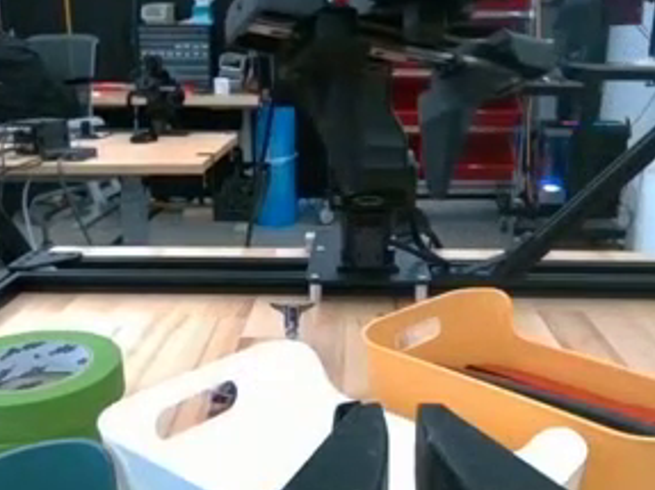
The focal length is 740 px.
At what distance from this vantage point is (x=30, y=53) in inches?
113.48

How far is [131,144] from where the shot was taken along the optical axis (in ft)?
7.876

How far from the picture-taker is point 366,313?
2.339 ft

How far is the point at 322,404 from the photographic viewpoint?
407 mm

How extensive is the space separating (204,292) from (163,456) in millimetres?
462

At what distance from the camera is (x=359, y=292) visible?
0.766m

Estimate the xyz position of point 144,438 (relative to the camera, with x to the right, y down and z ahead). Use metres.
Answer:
(-0.089, 0.095, 0.354)

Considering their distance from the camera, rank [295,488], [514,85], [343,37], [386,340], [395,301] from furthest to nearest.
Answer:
[395,301]
[386,340]
[514,85]
[343,37]
[295,488]

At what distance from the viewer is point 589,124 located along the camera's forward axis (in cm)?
361.9

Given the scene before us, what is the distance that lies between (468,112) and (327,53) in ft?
0.294

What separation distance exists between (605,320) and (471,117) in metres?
0.349

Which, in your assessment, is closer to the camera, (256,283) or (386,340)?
(386,340)

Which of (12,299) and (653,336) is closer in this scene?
(653,336)

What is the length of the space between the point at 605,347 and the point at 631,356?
23 mm

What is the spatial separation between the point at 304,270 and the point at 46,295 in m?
0.270

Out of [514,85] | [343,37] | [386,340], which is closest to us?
[343,37]

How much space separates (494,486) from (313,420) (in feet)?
1.119

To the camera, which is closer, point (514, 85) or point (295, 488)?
point (295, 488)

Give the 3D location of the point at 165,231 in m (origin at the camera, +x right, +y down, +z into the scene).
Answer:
(-0.748, -0.057, 3.450)

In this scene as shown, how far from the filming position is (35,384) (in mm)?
452

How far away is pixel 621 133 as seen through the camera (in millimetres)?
3651

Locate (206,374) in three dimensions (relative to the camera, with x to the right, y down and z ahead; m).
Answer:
(-0.065, 0.070, 0.394)

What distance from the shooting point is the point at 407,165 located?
698mm
